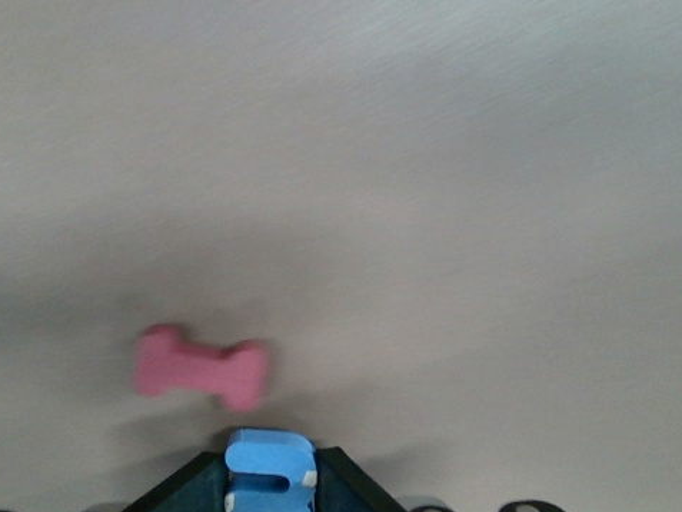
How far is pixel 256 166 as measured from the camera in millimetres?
139

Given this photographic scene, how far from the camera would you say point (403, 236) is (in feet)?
0.482

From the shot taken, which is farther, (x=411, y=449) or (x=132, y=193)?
(x=411, y=449)

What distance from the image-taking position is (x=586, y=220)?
152 mm

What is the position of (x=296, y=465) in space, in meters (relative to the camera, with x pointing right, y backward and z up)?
(-0.012, -0.141, -0.054)

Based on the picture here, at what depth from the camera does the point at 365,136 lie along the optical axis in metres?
0.141

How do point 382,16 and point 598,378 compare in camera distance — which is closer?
point 382,16

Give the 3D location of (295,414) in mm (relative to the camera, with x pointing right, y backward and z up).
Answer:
(-13, -152, -44)

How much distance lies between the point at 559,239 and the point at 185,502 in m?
0.116

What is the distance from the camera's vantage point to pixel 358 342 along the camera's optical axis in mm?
151

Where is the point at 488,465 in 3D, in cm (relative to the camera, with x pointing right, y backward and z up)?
(4.3, -16.2, -6.1)

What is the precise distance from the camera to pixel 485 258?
15.1 cm

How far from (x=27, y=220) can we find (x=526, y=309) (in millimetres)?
133

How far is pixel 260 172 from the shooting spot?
0.457 ft

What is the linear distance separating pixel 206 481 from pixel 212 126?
0.288 feet

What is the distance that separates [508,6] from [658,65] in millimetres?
43

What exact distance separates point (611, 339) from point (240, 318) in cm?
10.4

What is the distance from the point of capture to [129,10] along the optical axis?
129mm

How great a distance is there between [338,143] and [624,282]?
0.290ft

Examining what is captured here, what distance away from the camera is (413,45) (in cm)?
13.8

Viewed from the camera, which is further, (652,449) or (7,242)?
(652,449)
